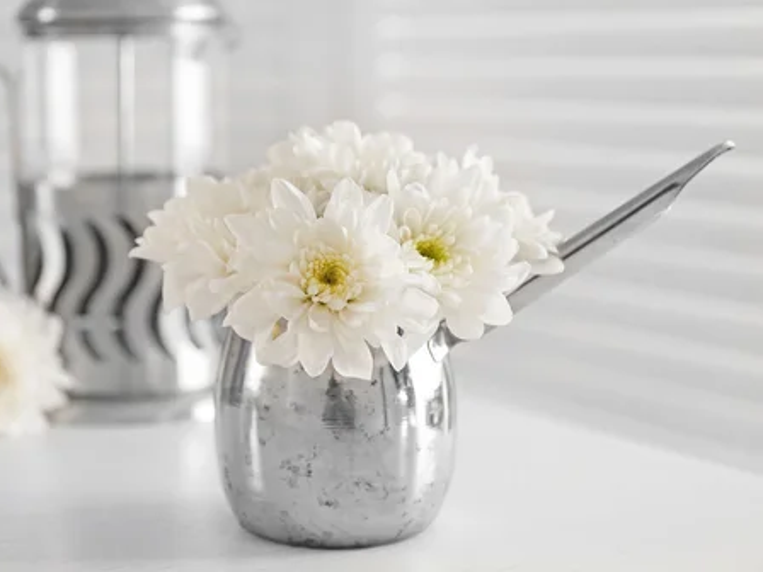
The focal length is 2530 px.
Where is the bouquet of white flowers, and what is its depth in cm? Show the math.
Position in the image: (348, 249)
Edge pixels: (133, 256), (559, 239)
Size in pixels = sqrt((559 - 133)^2 + (256 - 239)^2) = 426 px
Real size: about 14.3 cm
Distance = focal length * real size / size in pixels = 2530 * 14.3 / 426 = 84.9 cm
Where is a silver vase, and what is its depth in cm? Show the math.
Position in the image: (334, 450)
Edge pixels: (217, 440), (453, 458)
Size in pixels = sqrt((453 - 217)^2 + (458 - 440)^2) = 237 px
Real size: about 8.2 cm
Distance = focal length * real size / size in pixels = 2530 * 8.2 / 237 = 87.5 cm
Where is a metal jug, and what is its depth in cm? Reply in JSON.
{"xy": [108, 167], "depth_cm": 110.0}
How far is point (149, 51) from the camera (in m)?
1.112
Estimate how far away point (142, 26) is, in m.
1.072
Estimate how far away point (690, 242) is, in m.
1.116
